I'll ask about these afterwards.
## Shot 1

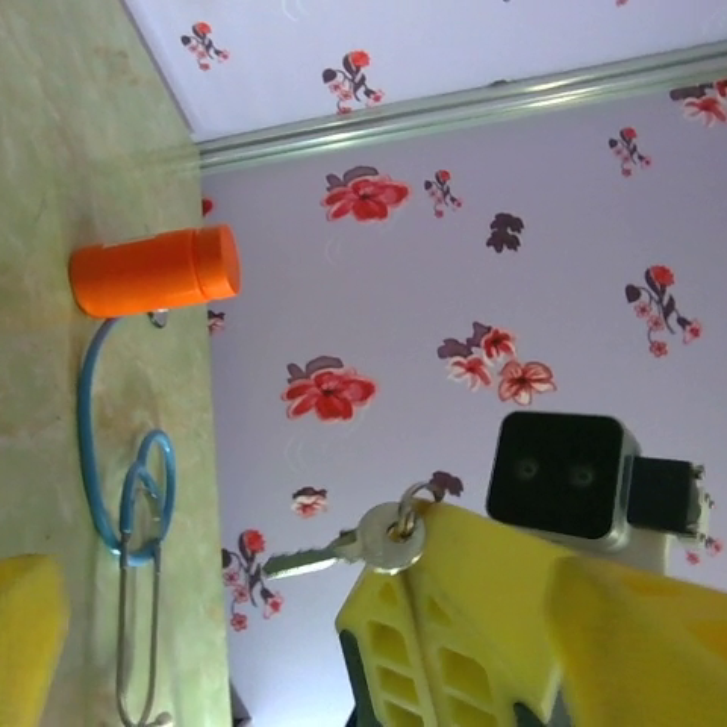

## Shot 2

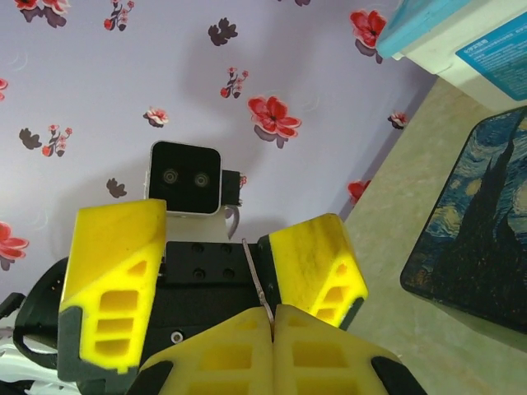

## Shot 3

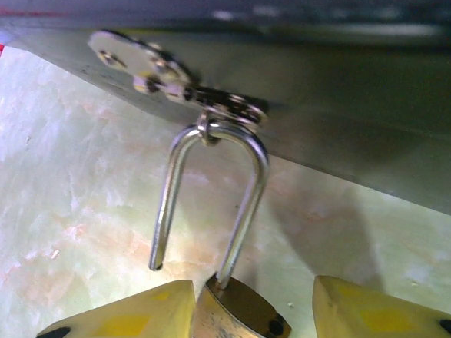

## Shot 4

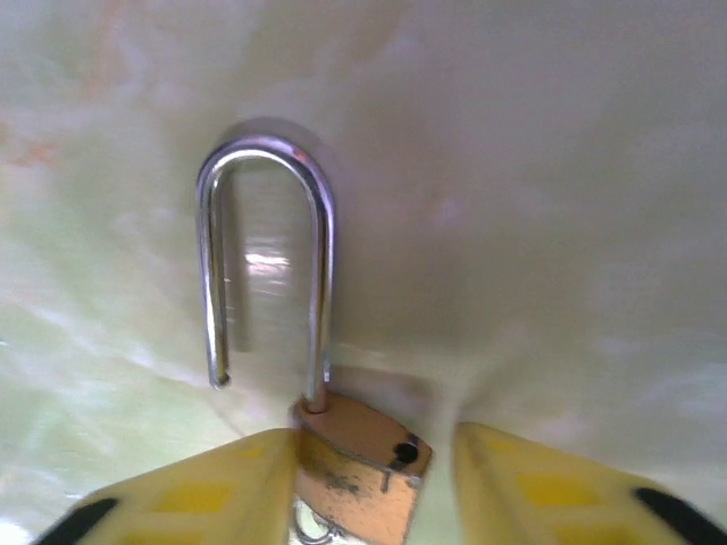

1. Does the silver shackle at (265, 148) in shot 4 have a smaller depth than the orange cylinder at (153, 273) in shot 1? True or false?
True.
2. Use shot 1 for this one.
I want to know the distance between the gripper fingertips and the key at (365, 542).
Around 30 millimeters.
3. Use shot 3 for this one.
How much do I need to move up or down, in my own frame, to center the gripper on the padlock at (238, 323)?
4 millimeters down.
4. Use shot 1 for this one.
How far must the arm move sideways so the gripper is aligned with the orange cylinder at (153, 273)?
103 millimeters left.
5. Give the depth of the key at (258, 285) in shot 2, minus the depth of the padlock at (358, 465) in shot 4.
86 millimeters.
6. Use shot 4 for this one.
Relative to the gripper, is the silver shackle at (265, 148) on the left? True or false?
True.
